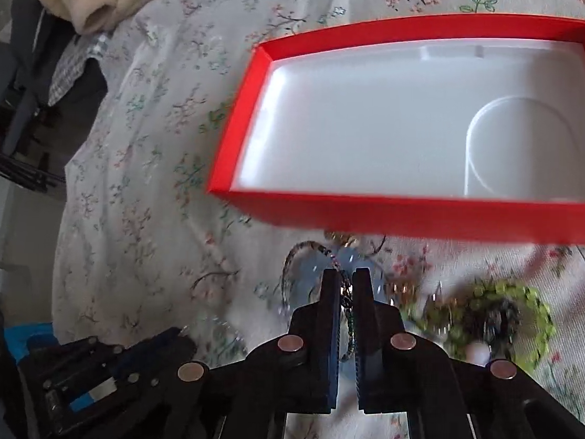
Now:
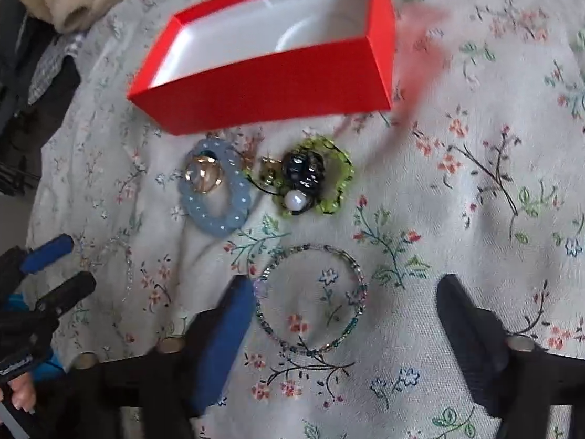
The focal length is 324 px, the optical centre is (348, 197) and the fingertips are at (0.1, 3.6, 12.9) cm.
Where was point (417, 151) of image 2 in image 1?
out of view
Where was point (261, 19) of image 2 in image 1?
[413, 74]
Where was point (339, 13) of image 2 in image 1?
[544, 103]
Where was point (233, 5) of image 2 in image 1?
[360, 46]
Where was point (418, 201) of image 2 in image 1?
out of view
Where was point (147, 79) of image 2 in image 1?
[234, 158]
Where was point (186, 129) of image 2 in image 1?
[292, 223]
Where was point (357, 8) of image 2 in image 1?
[566, 99]
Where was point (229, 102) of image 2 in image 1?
[380, 218]
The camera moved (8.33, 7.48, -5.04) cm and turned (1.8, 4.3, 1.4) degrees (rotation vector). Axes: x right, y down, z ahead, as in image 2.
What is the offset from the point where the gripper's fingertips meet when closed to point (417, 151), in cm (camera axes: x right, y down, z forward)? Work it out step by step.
Same point in image 1: out of view, so can't triangulate
Depth by eye ≈ 16.4 cm
Right of the camera = (x - centre x) × depth / focal length = (417 - 348) × 16.4 / 324 = 3.5 cm
Down from the camera = (y - centre y) × depth / focal length = (151 - 197) × 16.4 / 324 = -2.3 cm
From the fingertips = (right, down, depth) - fingertips = (3.5, -2.3, 16.4) - (0.1, 3.6, 12.9) = (3.4, -5.9, 3.5) cm
If I closed now, would that point be between the fingertips? no
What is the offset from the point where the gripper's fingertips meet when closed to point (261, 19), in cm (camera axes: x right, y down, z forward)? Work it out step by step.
Same point in image 1: (413, 74)
Lens distortion: too large to triangulate
Depth by eye ≈ 20.1 cm
Right of the camera ≈ -6.2 cm
Down from the camera ≈ -12.7 cm
From the fingertips = (right, down, depth) - fingertips = (-6.2, -12.7, 20.1) - (0.1, 3.6, 12.9) = (-6.3, -16.3, 7.2) cm
If I closed now, would that point be between the fingertips? no
